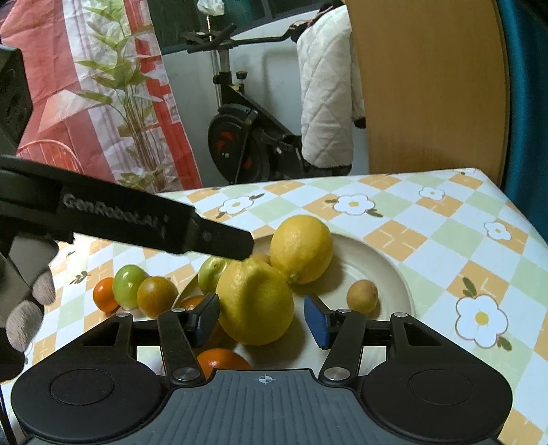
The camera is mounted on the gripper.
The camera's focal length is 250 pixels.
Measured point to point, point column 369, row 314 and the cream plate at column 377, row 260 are 4.8 centimeters apart.
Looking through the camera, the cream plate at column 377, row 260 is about 20.2 centimeters away.
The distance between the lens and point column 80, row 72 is 62.5 centimeters.
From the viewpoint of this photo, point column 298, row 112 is 122.0 centimeters away.
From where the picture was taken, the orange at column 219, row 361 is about 14.6 centimeters away.
